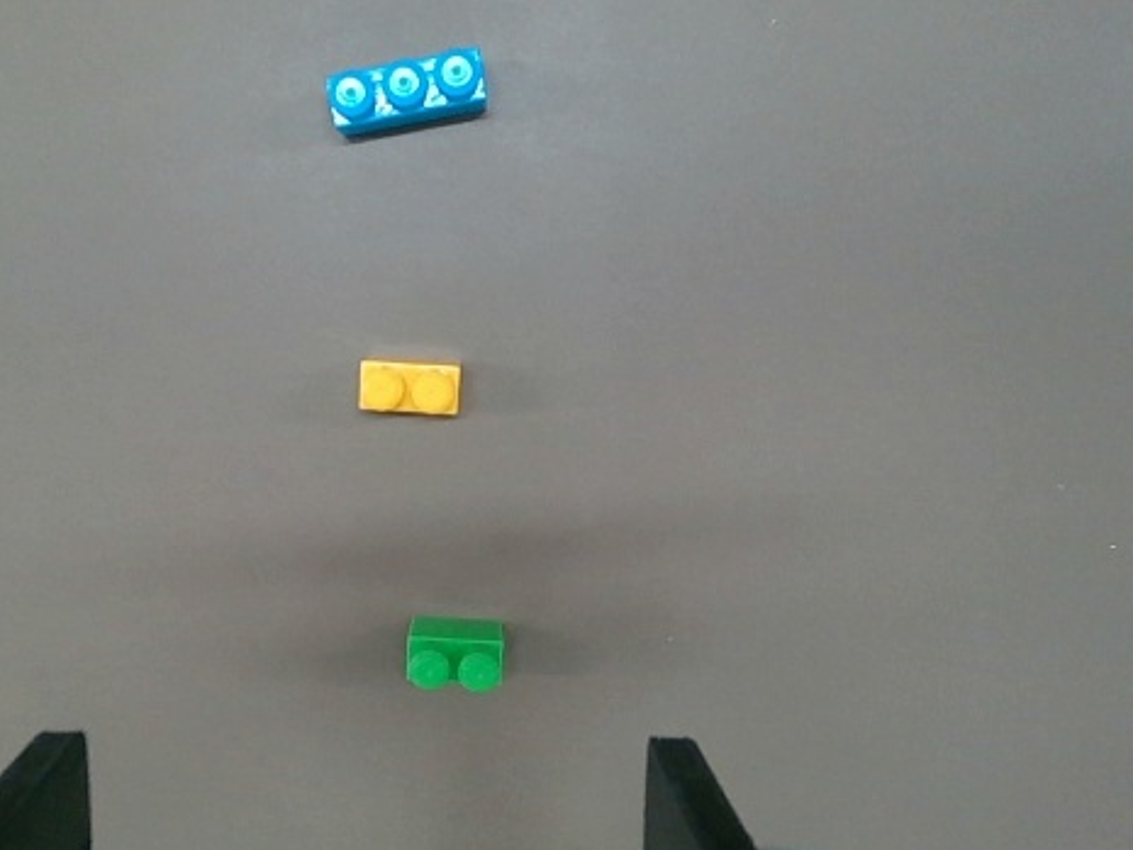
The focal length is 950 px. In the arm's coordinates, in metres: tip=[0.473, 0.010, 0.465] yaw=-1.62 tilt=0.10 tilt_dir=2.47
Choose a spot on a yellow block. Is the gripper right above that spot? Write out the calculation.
Yellow block: at (410, 388)
Where the gripper would land: (454, 383)
Gap right in the picture ≈ -0.027 m
Gap up in the picture ≈ -0.002 m
Picture right, in the arm's axes = (cos(yaw), sin(yaw)) = (cos(-1.62), sin(-1.62)) = (-0.049, -0.999)
Picture up, in the arm's axes = (-sin(yaw), cos(yaw)) = (0.999, -0.049)
Move = gap right × picture right + gap up × picture up = -0.027 × (-0.049, -0.999) + (-0.002) × (0.999, -0.049) = (-0.001, 0.027) m
Goal = tip + move = (0.473, 0.010) + (-0.001, 0.027) = (0.472, 0.037) m
Distance to move = √((-0.001)² + 0.027²) = 0.027 m
Lined up (within 0.02 m)? 0.027 ≥ 0.02, so no
